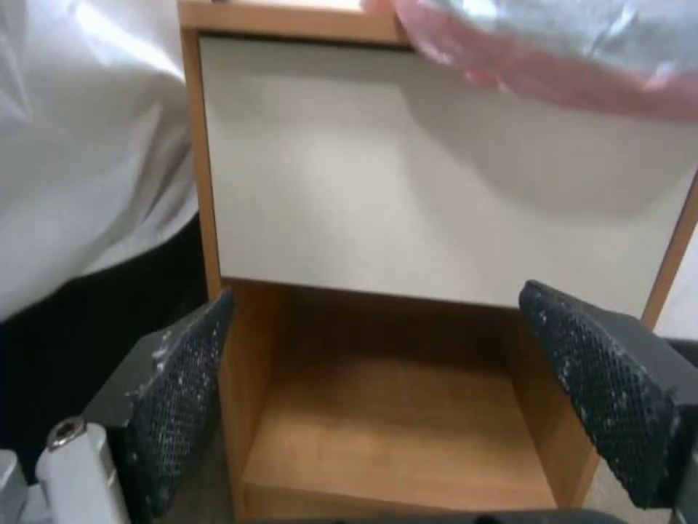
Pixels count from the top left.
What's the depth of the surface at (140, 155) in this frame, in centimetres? The camera is 31.2 centimetres from the surface at (140, 155).
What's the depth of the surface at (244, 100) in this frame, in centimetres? The camera is 26.8 centimetres from the surface at (244, 100).
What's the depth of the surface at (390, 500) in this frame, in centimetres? The camera is 41.8 centimetres from the surface at (390, 500).
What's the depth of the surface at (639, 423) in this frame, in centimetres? The camera is 7.6 centimetres from the surface at (639, 423).
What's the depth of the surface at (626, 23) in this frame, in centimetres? The camera is 17.8 centimetres from the surface at (626, 23).
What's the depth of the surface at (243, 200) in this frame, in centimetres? The camera is 29.7 centimetres from the surface at (243, 200).
